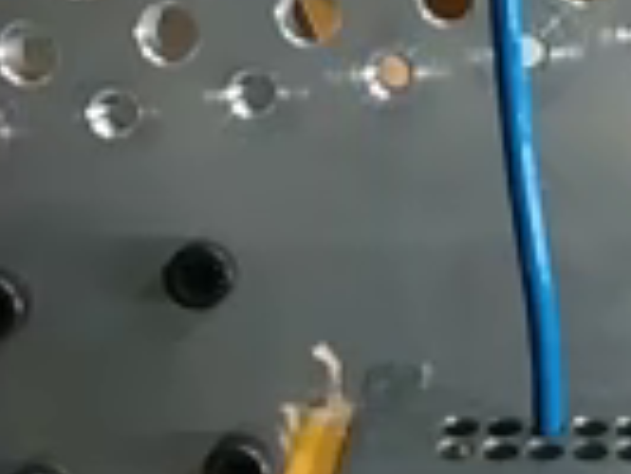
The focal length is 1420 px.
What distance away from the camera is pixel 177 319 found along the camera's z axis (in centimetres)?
21.8

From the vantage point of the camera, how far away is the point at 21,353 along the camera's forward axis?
22.2 centimetres

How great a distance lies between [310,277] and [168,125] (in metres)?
0.030

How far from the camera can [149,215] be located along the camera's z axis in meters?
0.216

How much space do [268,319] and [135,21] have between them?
0.154 ft

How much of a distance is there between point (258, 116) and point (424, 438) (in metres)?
0.102

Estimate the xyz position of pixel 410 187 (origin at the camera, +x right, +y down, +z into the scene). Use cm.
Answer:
(1.4, -0.7, 21.1)

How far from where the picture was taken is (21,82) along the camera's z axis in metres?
0.215

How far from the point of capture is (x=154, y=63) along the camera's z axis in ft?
0.696

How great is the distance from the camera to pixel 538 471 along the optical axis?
0.111 meters

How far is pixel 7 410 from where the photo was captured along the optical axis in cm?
22.4

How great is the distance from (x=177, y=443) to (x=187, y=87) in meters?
0.053

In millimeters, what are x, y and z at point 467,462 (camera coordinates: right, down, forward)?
(12, 18, 113)

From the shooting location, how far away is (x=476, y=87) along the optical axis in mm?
207

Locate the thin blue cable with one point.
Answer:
(524, 87)
